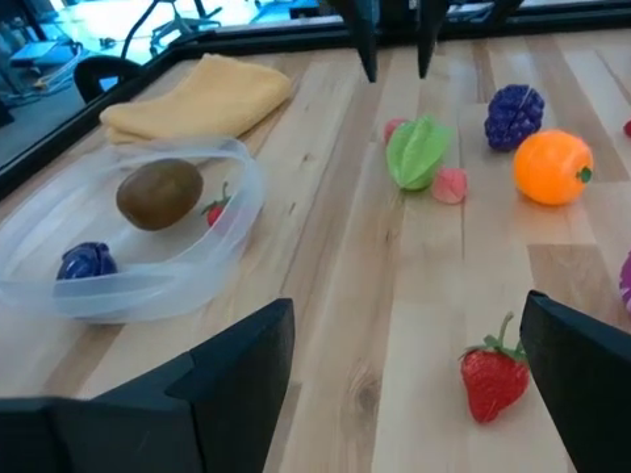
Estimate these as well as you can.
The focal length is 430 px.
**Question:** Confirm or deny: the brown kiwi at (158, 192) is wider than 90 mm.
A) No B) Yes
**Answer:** A) No

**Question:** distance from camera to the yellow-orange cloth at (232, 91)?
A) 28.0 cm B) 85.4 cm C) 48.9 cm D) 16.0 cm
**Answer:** C) 48.9 cm

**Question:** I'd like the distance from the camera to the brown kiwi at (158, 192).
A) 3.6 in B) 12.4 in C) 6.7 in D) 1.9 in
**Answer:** B) 12.4 in

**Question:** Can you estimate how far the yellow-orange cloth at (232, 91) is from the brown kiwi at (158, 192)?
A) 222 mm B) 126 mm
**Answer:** A) 222 mm

